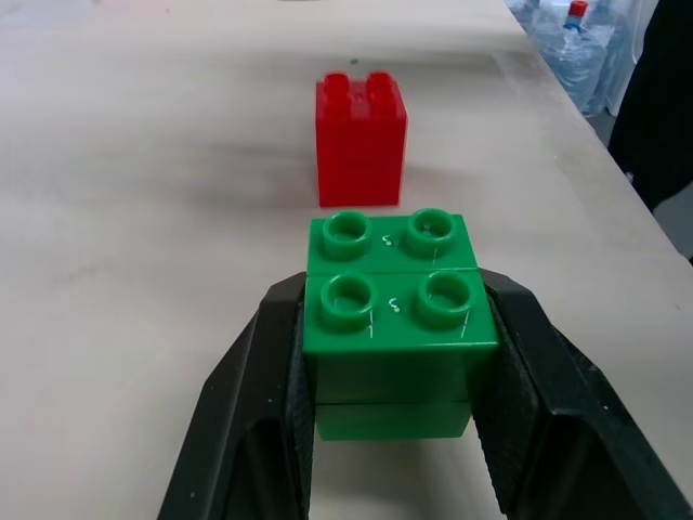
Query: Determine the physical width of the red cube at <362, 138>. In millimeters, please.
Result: 30
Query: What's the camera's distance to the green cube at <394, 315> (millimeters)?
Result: 74
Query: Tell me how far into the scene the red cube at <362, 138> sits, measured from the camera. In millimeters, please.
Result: 145
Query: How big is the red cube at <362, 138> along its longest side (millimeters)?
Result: 47
